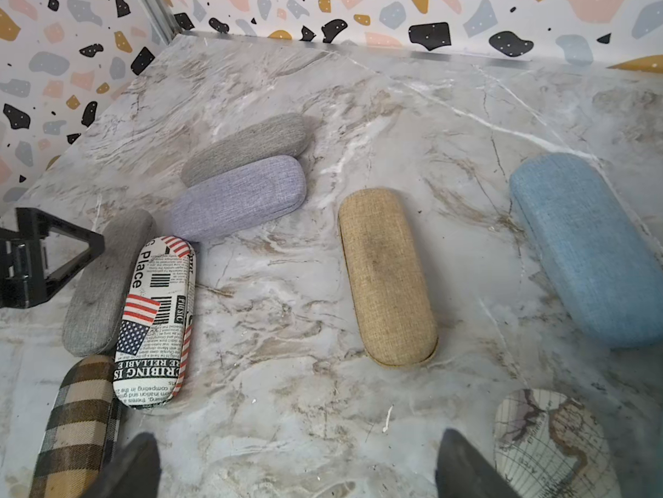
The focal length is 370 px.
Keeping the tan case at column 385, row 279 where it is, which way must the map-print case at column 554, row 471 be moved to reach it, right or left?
Left.

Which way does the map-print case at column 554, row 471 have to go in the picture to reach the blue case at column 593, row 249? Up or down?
Up.

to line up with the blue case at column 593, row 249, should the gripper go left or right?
Right.

